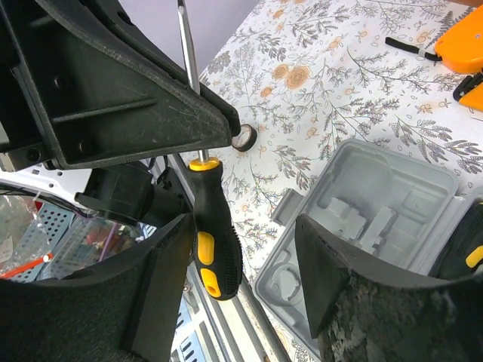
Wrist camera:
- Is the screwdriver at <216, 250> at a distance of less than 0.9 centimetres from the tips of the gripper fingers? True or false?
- false
